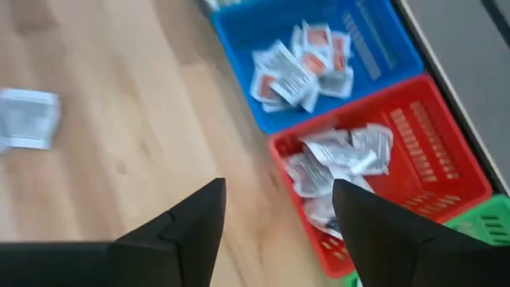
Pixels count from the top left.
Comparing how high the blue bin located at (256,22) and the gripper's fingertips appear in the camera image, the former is higher.
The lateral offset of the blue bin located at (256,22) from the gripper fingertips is 0.4 inches to the left.
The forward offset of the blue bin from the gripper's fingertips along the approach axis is 6.5 inches.
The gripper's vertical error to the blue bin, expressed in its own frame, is 3.1 inches up.
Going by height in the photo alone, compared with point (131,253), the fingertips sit higher.
